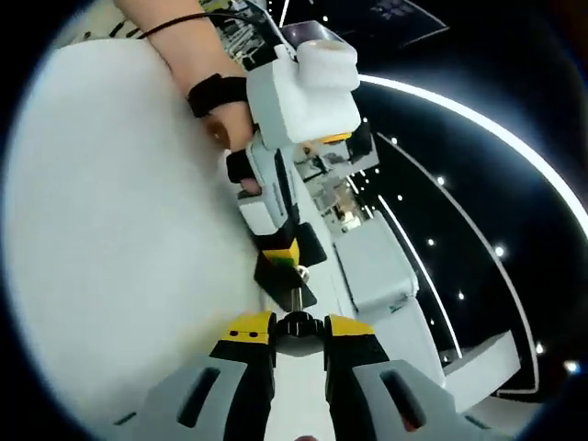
Q: Relative to the spot at pixel (x=156, y=268), how far back does the spot at pixel (x=310, y=64) sit? (in centimetres)
A: 2.0
Q: What depth would a depth sensor at the camera report for the spot at pixel (x=191, y=152)? (in centimetres)
A: 11.9
Q: Depth of the spot at pixel (x=424, y=282) minus depth of the spot at pixel (x=296, y=362)? (in centimetres)
A: 399.5
Q: What's the z-distance of the spot at pixel (x=216, y=254) from the camera? (in centimetres)
A: 11.1
